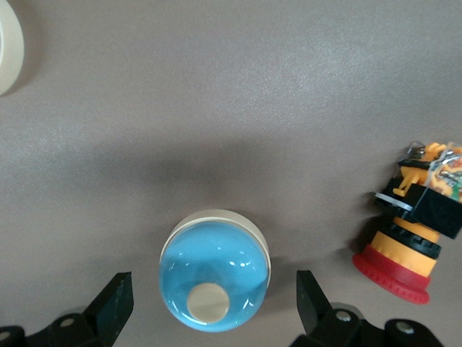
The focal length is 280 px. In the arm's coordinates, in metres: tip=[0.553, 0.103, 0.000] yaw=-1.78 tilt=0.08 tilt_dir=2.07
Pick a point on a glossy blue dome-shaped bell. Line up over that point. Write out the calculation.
Glossy blue dome-shaped bell: at (215, 265)
Spot straight below the gripper: (214, 276)
Error right in the image ≈ 0.004 m
Error up in the image ≈ 0.024 m
Image right, in the arm's axes = (cos(yaw), sin(yaw)) = (cos(-1.78), sin(-1.78)) = (-0.208, -0.978)
Image up, in the arm's axes = (-sin(yaw), cos(yaw)) = (0.978, -0.208)
Move = error right × image right + error up × image up = 0.004 × (-0.208, -0.978) + 0.024 × (0.978, -0.208) = (0.023, -0.009) m
Goal = tip + move = (0.553, 0.103) + (0.023, -0.009) = (0.576, 0.094) m
Length of the move = √(0.023² + (-0.009)²) = 0.025 m
Lined up before moving (within 0.02 m)? 0.025 ≥ 0.02, so no
